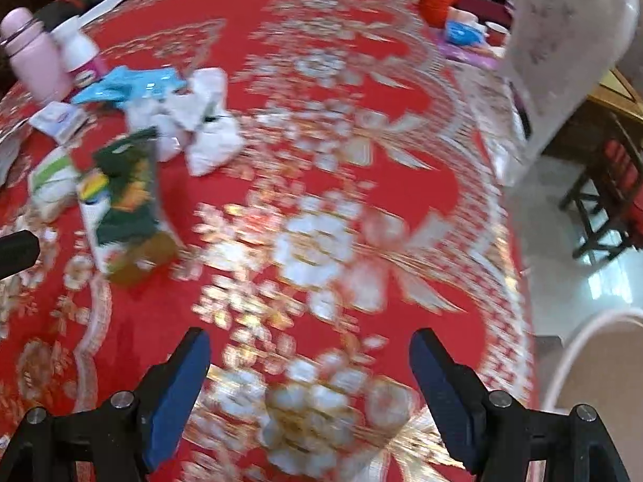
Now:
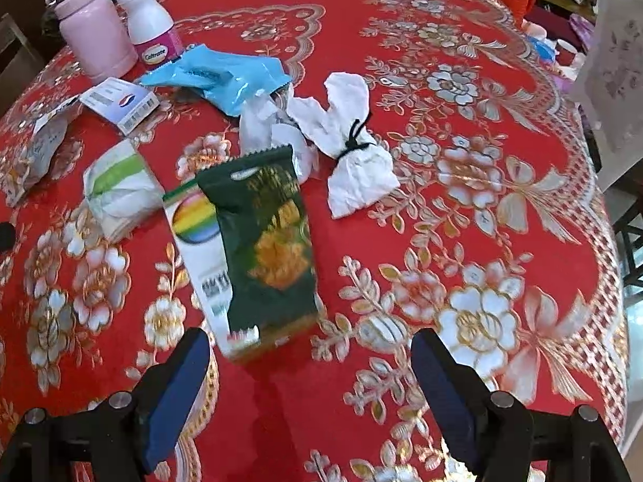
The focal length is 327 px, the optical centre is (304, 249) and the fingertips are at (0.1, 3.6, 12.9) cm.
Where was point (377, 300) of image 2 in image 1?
[223, 231]
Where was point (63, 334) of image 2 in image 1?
[12, 297]
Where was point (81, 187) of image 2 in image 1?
[27, 187]
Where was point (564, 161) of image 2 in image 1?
[424, 105]
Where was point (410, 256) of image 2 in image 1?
[252, 195]
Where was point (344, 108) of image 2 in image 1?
[206, 94]
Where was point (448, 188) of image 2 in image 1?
[294, 142]
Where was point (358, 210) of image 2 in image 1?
[215, 168]
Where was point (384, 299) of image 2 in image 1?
[228, 229]
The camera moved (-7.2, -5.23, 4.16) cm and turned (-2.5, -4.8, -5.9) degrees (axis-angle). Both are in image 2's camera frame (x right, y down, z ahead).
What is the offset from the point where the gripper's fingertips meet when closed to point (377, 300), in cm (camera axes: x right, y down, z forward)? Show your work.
Match in image 1: (223, 231)
Lens distortion: small
Without the rotation = (223, 231) rotated by (2.5, 4.8, 5.9) degrees = (254, 210)
Parallax in x = 254 - 377 = -123 px
Pixels from centre = 254 - 304 = -50 px
Depth = (focal length × move right - pixels from centre × move ahead) / parallax = (327 × (-7.2) - (-50) × 4.16) / (-123) = (-2354.4 - (-208)) / (-123) = -2146.4 / (-123) = 17.5 cm
Right of the camera = (x - centre x) × depth / focal length = (377 - 304) × 17.5 / 327 = 3.9 cm
Down from the camera = (y - centre y) × depth / focal length = (300 - 249) × 17.5 / 327 = 2.7 cm
Offset = (right, down, depth) - fingertips = (3.9, 2.7, 17.5) - (0.1, 3.6, 12.9) = (3.8, -0.9, 4.6) cm
Is that point where the fingertips would close? no
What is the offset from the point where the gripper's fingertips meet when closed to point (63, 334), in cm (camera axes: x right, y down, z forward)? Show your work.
Match in image 1: (12, 297)
Lens distortion: too large to triangulate
Depth by eye ≈ 17.8 cm
Right of the camera ≈ -17.0 cm
Down from the camera ≈ 6.0 cm
Offset = (right, down, depth) - fingertips = (-17.0, 6.0, 17.8) - (0.1, 3.6, 12.9) = (-17.1, 2.4, 4.9) cm
Is that point where the fingertips would close? no
